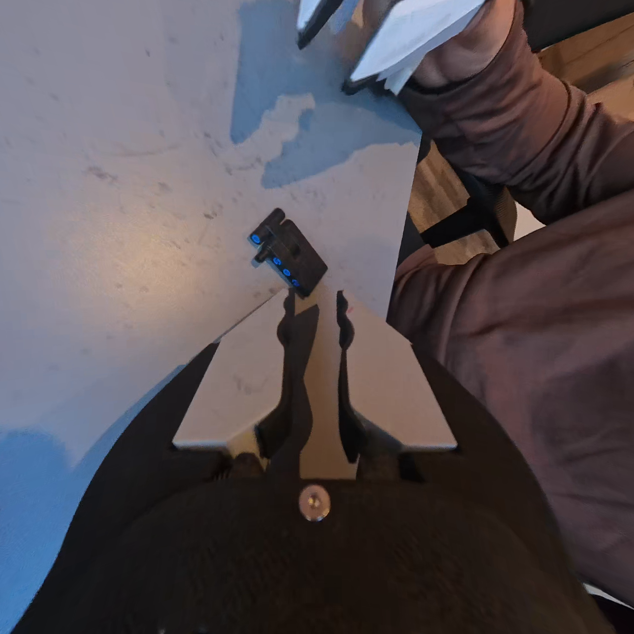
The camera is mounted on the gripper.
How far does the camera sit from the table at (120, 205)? 10.7 cm.
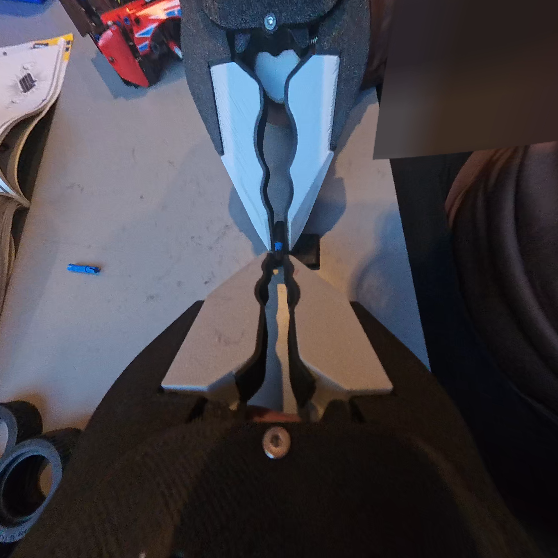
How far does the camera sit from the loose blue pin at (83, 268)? 17.7 cm.
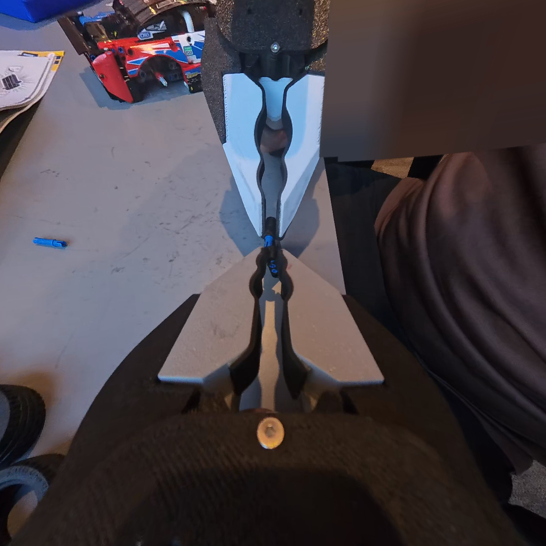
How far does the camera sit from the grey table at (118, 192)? 21.9 cm.
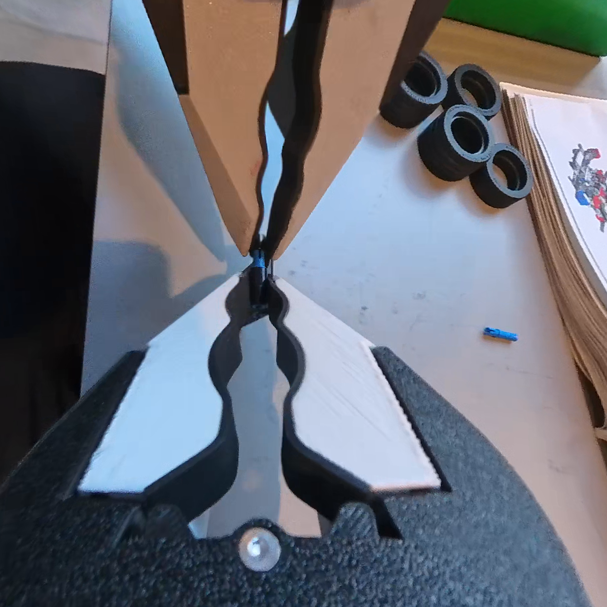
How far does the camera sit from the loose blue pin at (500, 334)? 24.7 cm.
